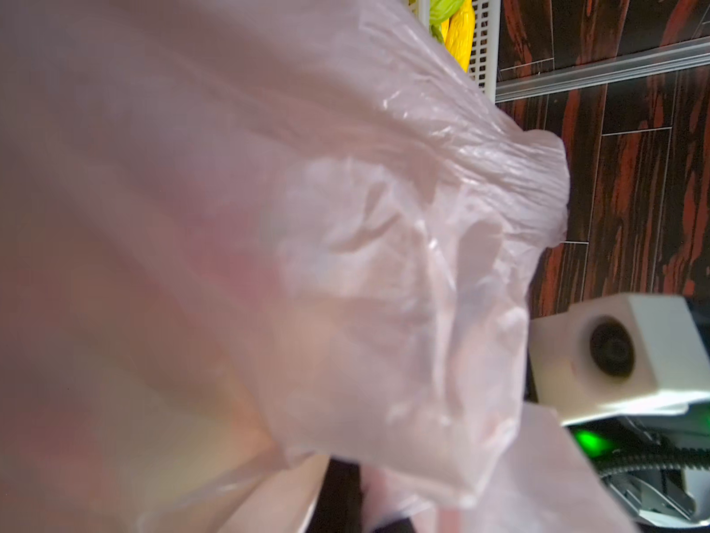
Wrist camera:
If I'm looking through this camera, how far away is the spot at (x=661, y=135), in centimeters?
About 60.6 centimeters.
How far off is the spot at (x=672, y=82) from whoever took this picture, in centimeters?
About 60.4 centimeters.
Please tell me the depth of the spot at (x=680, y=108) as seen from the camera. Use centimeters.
About 59.4 centimeters.
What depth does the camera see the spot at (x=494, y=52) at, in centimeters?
About 42.5 centimeters.
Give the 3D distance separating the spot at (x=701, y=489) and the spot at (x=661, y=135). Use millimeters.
About 672 millimeters.
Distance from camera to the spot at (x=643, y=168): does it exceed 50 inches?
No.
